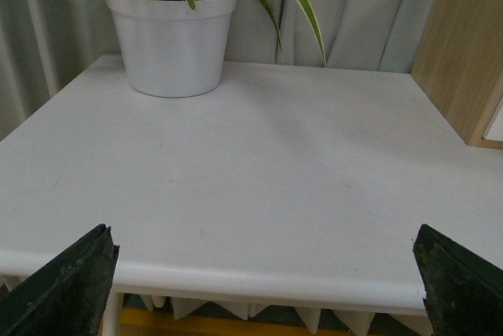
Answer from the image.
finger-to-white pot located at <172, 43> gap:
419 mm
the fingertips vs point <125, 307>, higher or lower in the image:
higher
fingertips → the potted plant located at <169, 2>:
398 mm
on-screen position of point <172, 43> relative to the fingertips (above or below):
above
